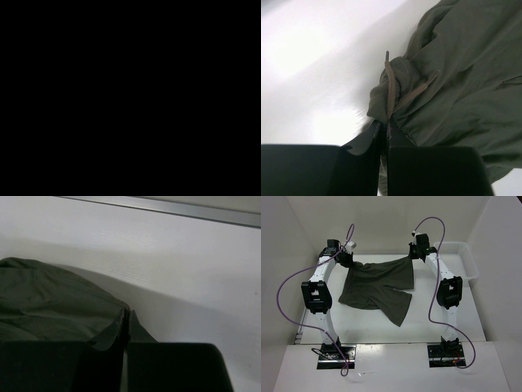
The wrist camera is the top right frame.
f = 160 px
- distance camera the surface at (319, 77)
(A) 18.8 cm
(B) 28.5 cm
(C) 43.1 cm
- B
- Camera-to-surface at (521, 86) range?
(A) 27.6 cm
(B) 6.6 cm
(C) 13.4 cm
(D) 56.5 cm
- A
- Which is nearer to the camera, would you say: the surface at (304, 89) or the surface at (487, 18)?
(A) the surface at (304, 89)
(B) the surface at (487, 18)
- B
